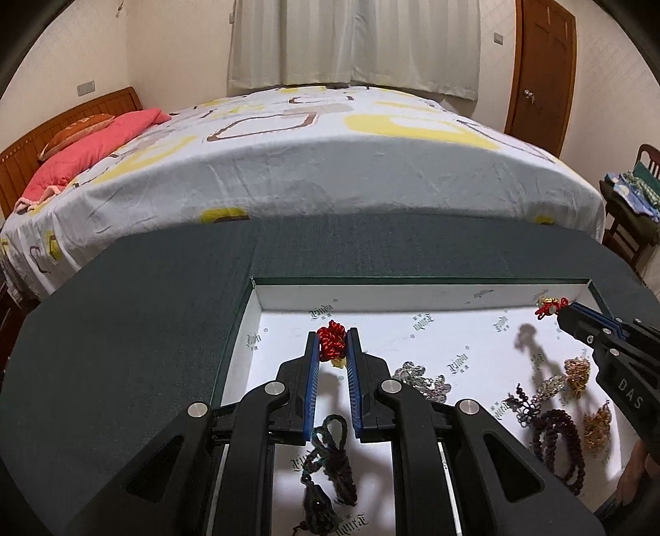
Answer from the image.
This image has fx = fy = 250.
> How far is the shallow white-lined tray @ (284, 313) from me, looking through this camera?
18.8 cm
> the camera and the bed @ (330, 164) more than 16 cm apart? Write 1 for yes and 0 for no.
1
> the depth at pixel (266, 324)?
18.2 cm
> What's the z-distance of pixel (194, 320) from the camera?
19.6 cm
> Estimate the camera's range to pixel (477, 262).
25.3 cm
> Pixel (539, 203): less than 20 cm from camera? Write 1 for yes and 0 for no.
0
